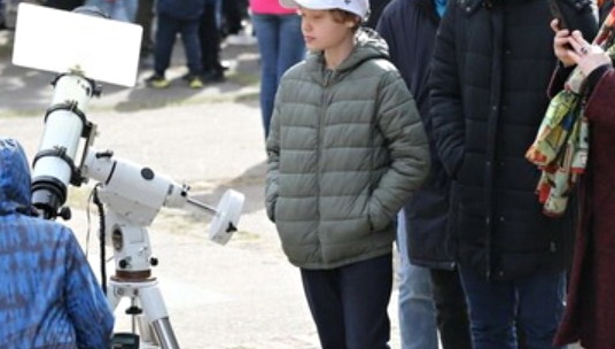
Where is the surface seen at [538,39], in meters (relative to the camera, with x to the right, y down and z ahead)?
(0.77, -0.45, 6.60)

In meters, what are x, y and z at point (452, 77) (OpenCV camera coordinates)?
(0.50, -0.33, 6.79)

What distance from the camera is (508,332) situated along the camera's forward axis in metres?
6.89

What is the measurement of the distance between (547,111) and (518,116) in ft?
1.11

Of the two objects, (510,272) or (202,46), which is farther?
(202,46)

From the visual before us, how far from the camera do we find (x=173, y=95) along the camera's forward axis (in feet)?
53.2

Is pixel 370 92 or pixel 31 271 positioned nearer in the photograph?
pixel 31 271

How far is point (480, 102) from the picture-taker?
263 inches

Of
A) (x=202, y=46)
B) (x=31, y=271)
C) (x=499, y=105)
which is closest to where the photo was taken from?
(x=31, y=271)

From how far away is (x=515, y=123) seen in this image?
21.7ft

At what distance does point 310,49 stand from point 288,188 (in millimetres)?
492

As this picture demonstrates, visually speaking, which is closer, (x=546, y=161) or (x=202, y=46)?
(x=546, y=161)

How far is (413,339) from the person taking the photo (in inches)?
300

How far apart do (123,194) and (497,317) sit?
1430mm

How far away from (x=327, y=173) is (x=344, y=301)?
1.46 ft

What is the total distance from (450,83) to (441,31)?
184mm

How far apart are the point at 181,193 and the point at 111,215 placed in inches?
9.2

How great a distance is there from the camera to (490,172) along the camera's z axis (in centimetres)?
664

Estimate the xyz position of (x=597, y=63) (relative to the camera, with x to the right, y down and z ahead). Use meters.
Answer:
(0.88, -0.34, 6.02)

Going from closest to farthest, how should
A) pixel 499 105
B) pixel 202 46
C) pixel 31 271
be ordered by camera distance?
pixel 31 271
pixel 499 105
pixel 202 46

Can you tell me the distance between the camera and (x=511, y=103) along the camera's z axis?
6637mm

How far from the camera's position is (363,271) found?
6.75 meters

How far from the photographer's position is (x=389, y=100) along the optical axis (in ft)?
22.0
